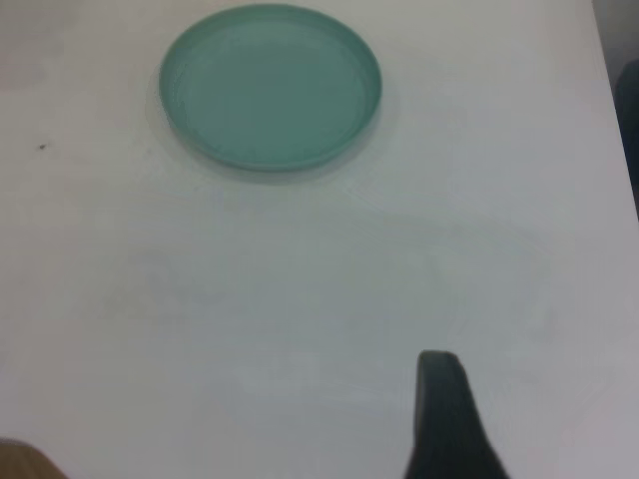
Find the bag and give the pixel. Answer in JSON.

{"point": null}

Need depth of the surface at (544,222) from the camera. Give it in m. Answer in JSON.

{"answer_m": 0.520}

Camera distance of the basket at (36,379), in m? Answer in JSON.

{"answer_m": null}

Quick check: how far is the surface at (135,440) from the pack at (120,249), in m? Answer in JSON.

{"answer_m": null}

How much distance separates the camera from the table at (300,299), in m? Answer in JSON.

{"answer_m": 0.472}

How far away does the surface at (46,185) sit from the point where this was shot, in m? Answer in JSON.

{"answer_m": 0.518}

